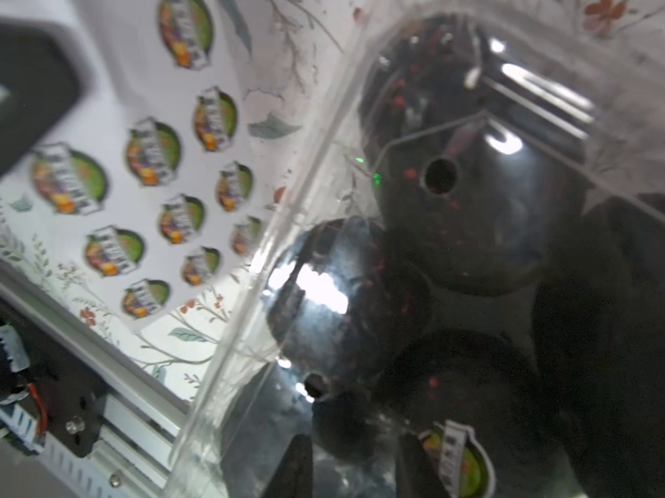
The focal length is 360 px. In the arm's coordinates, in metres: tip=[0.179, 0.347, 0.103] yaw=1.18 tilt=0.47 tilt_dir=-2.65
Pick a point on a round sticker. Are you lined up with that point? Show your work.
Round sticker: pixel (462, 470)
Spot straight below the gripper: (421, 334)
Gap right in the image ≈ 0.026 m
Gap up in the image ≈ -0.005 m
Image right, in the arm's axes = (cos(yaw), sin(yaw)) = (cos(1.18), sin(1.18)) = (0.381, 0.925)
Image up, in the arm's axes = (-sin(yaw), cos(yaw)) = (-0.925, 0.381)
Move = gap right × image right + gap up × image up = 0.026 × (0.381, 0.925) + (-0.005) × (-0.925, 0.381) = (0.015, 0.022) m
Target = tip + move = (0.179, 0.347) + (0.015, 0.022) = (0.194, 0.369) m
Distance to move = √(0.015² + 0.022²) = 0.027 m
Lined up (within 0.02 m)? 0.027 ≥ 0.02, so no
